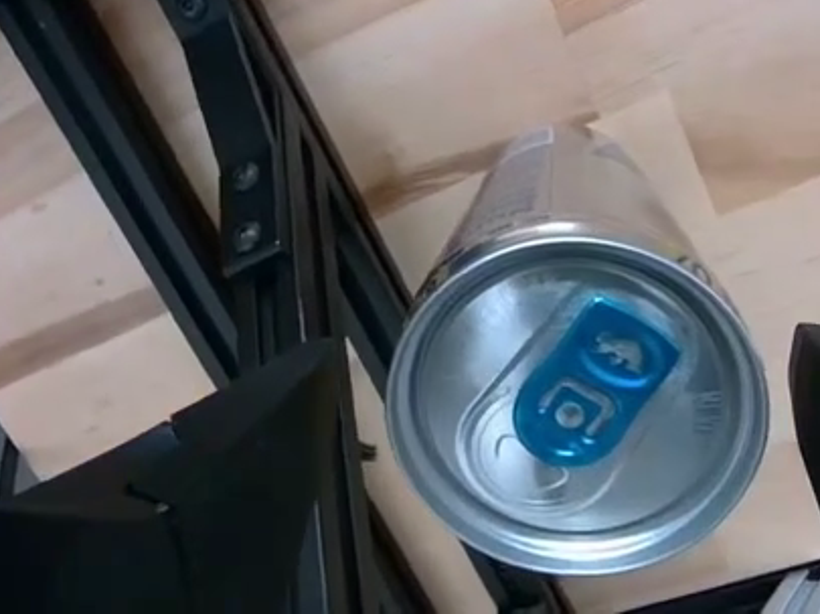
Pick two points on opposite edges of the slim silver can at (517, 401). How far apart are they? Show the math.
Real span: about 5.3 cm
Endpoints: (409, 478), (707, 269)
Span in the image = sqrt((707 - 409)^2 + (478 - 269)^2) = 364 px
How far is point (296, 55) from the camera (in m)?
0.213
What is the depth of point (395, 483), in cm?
25.5
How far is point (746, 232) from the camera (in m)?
0.214
